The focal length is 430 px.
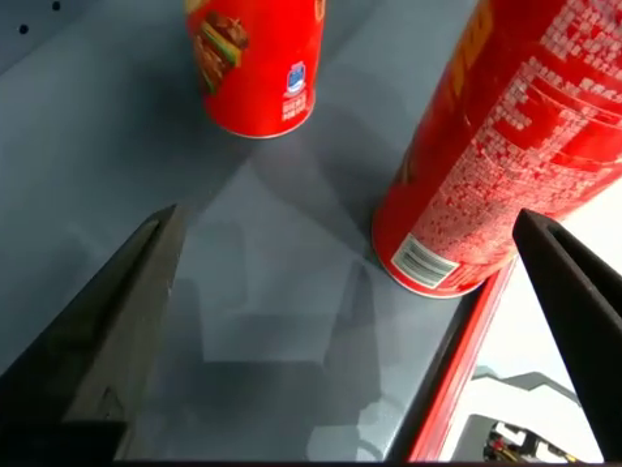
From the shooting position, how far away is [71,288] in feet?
0.67

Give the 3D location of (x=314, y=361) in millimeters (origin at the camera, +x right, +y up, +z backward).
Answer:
(2, -59, -196)

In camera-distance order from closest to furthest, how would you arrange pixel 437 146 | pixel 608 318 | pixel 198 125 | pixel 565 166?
pixel 608 318, pixel 565 166, pixel 437 146, pixel 198 125

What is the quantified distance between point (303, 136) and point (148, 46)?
0.12 metres

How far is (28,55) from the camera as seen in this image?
26.0 centimetres

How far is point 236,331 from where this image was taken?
199 millimetres

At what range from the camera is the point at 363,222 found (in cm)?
23.0

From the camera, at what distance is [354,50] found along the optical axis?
0.28 meters

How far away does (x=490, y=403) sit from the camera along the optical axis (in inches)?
35.98

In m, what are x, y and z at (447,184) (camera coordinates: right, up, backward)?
(0.049, 0.017, -0.153)

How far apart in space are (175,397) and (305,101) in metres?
0.17

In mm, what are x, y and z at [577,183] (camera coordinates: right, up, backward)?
(81, 15, -129)

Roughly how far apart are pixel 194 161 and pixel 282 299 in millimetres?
93

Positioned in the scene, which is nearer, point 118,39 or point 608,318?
point 608,318

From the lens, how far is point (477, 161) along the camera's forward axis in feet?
0.45

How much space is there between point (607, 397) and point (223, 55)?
0.626 feet

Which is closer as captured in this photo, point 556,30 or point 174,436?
point 556,30

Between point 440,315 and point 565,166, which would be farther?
point 440,315

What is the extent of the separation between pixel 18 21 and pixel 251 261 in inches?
7.67

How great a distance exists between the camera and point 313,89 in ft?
0.81

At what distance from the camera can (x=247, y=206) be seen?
228 mm

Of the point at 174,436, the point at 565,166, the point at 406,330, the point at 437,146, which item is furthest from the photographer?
the point at 406,330

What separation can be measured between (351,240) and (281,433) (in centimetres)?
9.8
